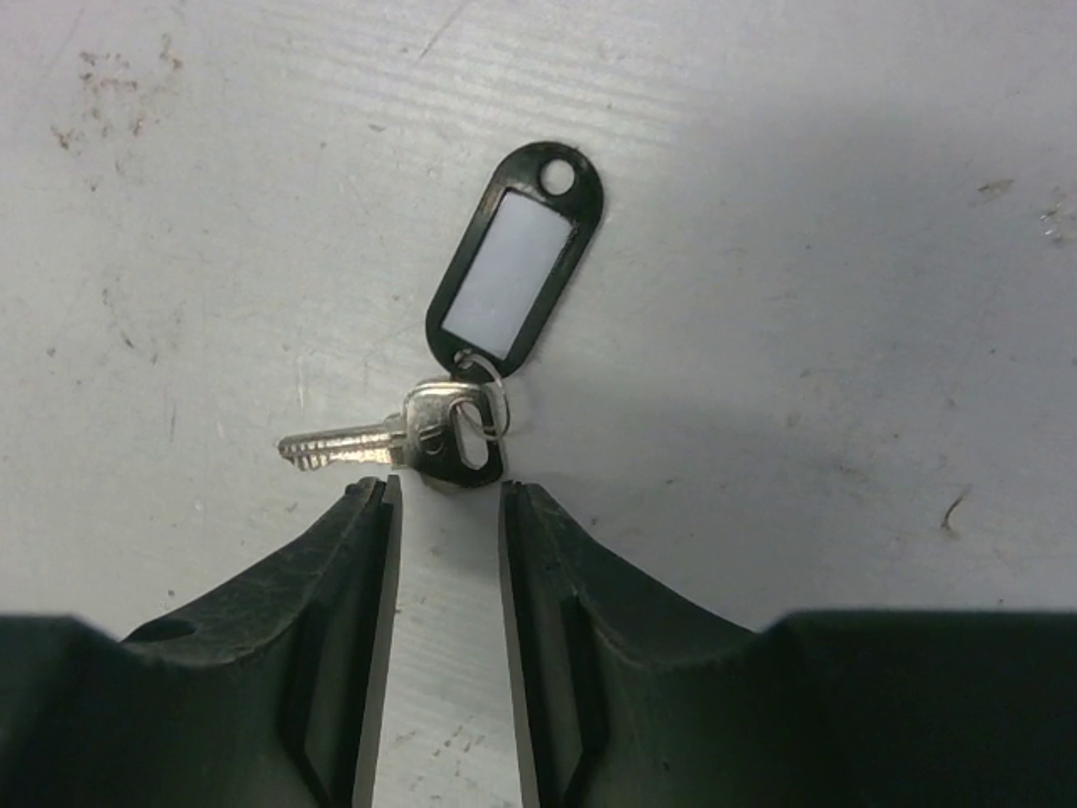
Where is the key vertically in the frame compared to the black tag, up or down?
down
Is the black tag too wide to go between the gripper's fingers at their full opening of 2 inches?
no
